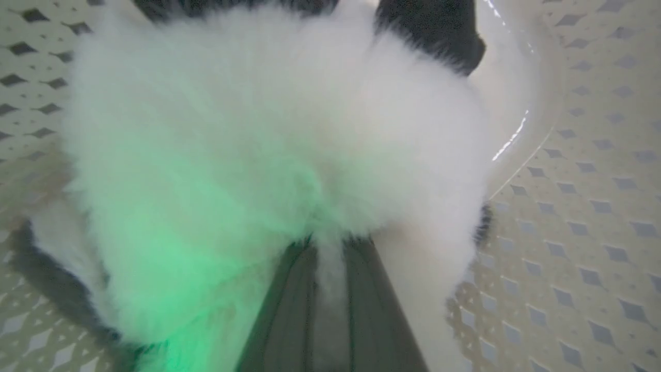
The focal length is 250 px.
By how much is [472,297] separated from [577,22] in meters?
0.127

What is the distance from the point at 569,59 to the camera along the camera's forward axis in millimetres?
108

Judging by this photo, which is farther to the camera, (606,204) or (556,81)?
(556,81)

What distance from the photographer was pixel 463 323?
10.6 cm

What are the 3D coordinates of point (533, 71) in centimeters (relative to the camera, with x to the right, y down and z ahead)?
(10.4, -5.4, 12.1)

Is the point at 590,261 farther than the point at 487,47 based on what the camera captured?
No

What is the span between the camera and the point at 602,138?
0.099m

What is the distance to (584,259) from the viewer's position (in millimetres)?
87

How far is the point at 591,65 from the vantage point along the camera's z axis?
0.334ft

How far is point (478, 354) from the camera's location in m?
0.096

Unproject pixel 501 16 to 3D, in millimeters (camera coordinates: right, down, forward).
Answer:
(86, -79, 118)

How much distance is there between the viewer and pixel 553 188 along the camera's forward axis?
109mm

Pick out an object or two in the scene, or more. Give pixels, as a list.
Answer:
- white fur (268,135)

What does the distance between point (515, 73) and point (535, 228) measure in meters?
0.078

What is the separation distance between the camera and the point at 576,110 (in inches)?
4.33

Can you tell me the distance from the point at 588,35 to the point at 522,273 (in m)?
0.103

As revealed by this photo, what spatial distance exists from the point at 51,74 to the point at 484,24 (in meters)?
0.204

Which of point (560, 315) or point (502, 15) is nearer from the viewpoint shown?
point (560, 315)
